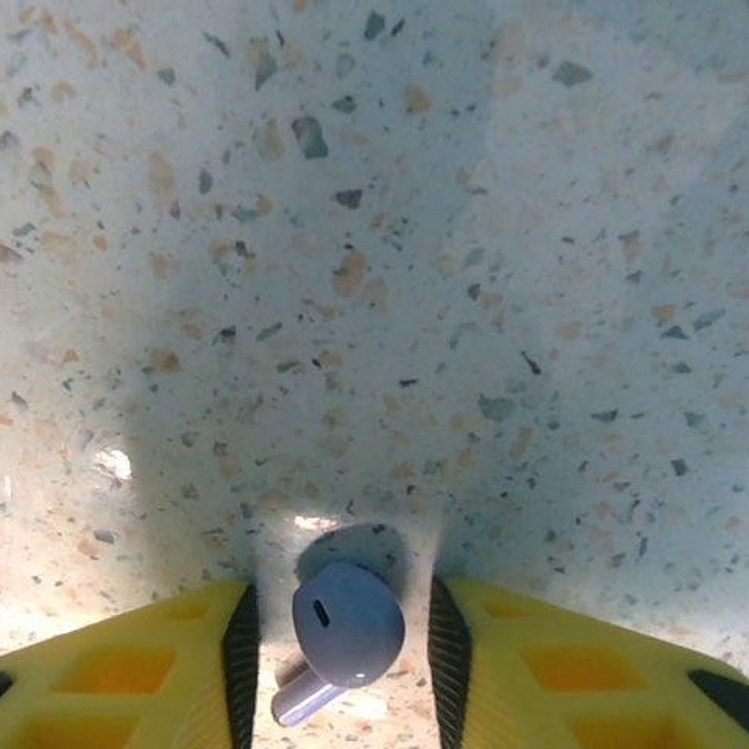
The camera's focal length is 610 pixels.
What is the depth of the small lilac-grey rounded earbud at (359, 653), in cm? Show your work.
Actual size ≈ 1.3 cm
Endpoints: (299, 641), (393, 660)
Size in pixels = √((393 - 299)² + (660 - 641)²) = 96 px
Distance = focal length × actual size / size in pixels = 610 × 1.3 / 96 = 8.3 cm
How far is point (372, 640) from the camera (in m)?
0.083
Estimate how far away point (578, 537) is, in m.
0.087
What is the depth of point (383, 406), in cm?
8.0
